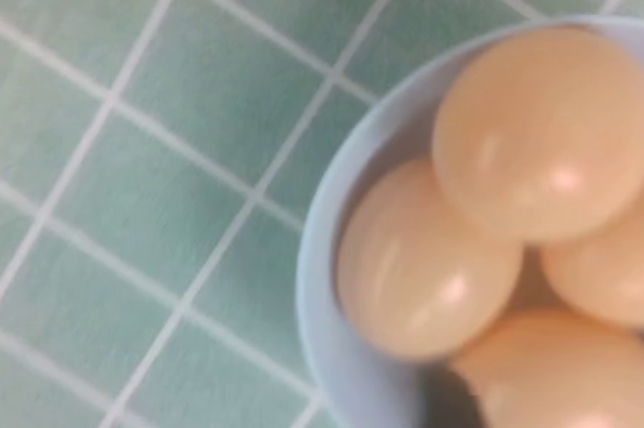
Query: To slide the egg @ (545, 137) away from the centre of the photo, which side of it should you push on, left or right?
Result: Left.
Query: If you pull the egg @ (545, 137) toward the centre of the photo, on which side of it are you, right or left?
Result: Left.
